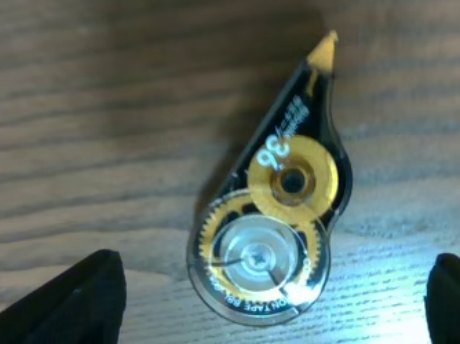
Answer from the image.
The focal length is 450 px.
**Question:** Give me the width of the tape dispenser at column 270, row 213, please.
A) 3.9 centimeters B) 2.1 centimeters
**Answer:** A) 3.9 centimeters

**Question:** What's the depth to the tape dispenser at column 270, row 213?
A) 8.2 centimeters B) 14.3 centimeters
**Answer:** B) 14.3 centimeters

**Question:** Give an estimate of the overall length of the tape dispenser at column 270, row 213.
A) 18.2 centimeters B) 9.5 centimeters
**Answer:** B) 9.5 centimeters

